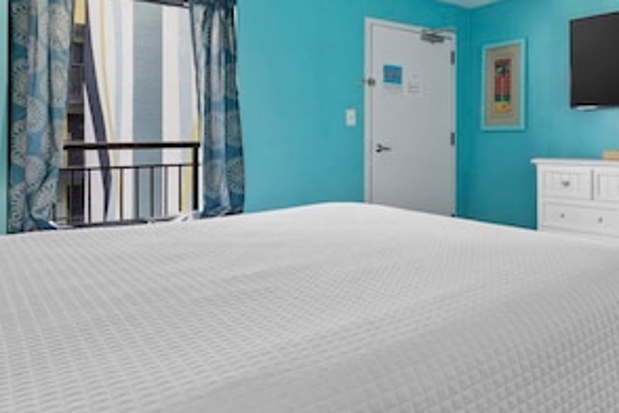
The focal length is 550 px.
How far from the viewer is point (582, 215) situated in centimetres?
339

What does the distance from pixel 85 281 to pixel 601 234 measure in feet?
9.84

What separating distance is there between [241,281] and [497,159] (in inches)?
150

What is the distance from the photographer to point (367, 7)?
4.18m

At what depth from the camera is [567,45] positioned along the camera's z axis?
390cm

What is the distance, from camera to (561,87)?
13.1ft

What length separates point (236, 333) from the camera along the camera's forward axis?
0.99m

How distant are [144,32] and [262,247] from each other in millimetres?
3743

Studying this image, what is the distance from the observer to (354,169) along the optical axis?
4.28 meters

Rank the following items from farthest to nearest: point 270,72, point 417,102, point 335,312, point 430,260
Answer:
1. point 417,102
2. point 270,72
3. point 430,260
4. point 335,312

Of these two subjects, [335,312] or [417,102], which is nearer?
[335,312]

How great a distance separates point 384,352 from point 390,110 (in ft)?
12.2

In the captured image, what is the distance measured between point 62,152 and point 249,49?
122 cm

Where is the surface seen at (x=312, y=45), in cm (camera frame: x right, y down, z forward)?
(4, -117, 398)

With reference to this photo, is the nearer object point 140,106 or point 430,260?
point 430,260

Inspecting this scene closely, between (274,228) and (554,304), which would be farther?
(274,228)

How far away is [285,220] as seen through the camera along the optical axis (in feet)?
7.38

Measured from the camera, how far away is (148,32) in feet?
16.1

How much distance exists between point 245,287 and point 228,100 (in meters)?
2.63

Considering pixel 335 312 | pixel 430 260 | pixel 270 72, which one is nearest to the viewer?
pixel 335 312

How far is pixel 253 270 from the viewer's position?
4.72 ft

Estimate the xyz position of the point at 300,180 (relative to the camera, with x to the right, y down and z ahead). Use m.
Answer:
(-0.03, -0.20, 4.04)

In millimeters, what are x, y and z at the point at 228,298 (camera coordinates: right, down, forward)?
(-145, 177, 1214)
